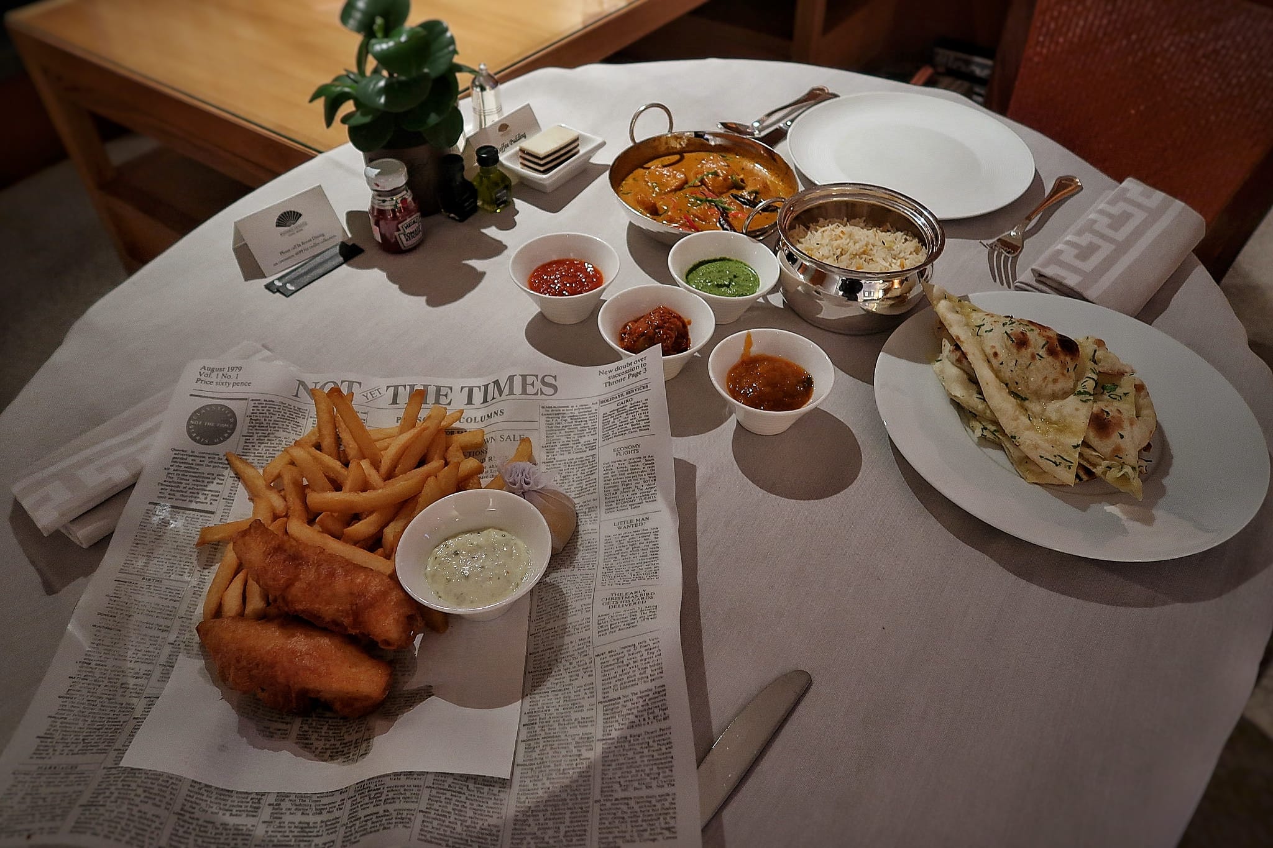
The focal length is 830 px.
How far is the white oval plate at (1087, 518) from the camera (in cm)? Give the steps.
Edge pixels: (876, 358), (1268, 489)
Physical size: about 27.6 cm
Size in the image = sqrt((1268 - 876)^2 + (489 - 358)^2) = 413 px
Depth = focal length * physical size / size in the image = 830 * 27.6 / 413 = 55.5 cm
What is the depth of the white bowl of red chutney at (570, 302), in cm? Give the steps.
Edge pixels: (510, 269), (619, 269)
Physical size: about 9.1 cm
Size in the image = 619 - 510 = 109 px
Depth = focal length * physical size / size in the image = 830 * 9.1 / 109 = 69.3 cm
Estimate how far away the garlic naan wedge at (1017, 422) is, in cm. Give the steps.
Edge pixels: (967, 302), (1071, 485)
Physical size: about 14.6 cm
Size in the image = sqrt((1071 - 967)^2 + (485 - 302)^2) = 210 px
Depth = focal length * physical size / size in the image = 830 * 14.6 / 210 = 57.7 cm
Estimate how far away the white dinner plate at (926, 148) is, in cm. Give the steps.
Edge pixels: (797, 119), (1030, 187)
Physical size: about 24.8 cm
Size in the image = sqrt((1030 - 797)^2 + (187 - 119)^2) = 243 px
Depth = focal length * physical size / size in the image = 830 * 24.8 / 243 = 84.7 cm
